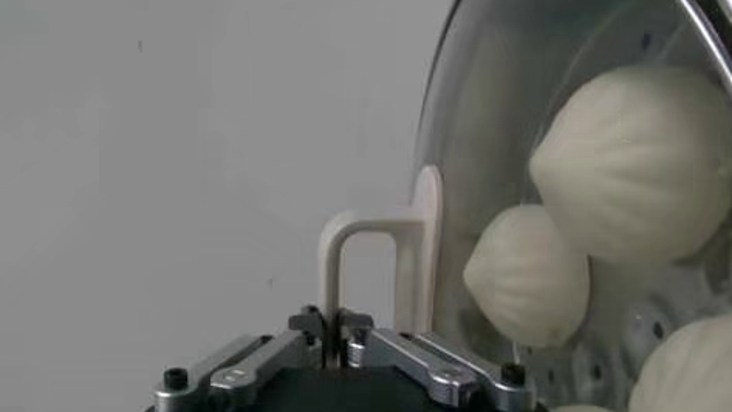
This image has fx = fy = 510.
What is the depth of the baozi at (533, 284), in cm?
25.7
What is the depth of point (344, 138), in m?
0.510
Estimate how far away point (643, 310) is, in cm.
22.2
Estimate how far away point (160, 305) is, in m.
0.529
